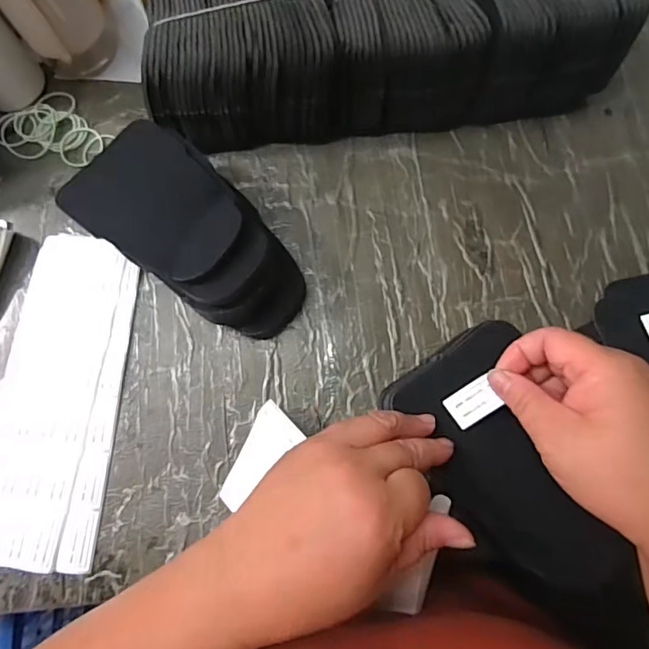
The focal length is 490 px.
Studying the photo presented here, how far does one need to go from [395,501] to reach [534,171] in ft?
1.104

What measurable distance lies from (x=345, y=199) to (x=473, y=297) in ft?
0.466

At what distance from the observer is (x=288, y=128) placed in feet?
1.422

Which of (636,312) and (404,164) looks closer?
(636,312)

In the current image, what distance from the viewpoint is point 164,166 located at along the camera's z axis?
37.8 centimetres

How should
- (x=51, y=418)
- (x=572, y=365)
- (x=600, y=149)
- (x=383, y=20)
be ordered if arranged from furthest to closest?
(x=600, y=149)
(x=51, y=418)
(x=383, y=20)
(x=572, y=365)

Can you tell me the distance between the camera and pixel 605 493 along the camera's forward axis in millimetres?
260

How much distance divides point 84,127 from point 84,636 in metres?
0.419

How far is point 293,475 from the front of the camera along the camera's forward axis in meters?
0.266

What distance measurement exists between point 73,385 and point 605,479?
378 mm

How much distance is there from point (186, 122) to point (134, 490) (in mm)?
307

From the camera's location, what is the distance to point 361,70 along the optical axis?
1.242ft

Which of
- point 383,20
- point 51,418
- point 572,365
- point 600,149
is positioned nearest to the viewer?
point 572,365

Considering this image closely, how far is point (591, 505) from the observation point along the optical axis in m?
0.266

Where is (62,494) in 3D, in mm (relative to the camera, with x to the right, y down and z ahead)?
(-205, 130, 392)

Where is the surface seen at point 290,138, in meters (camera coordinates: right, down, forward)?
(-0.033, -0.176, 0.449)

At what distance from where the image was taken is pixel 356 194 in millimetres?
448

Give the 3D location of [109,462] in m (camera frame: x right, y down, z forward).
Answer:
(-0.173, 0.108, 0.402)

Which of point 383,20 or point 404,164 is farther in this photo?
point 404,164

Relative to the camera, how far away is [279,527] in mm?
251

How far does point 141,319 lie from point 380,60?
293mm

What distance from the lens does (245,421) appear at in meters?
0.410

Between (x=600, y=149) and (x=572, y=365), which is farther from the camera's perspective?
(x=600, y=149)
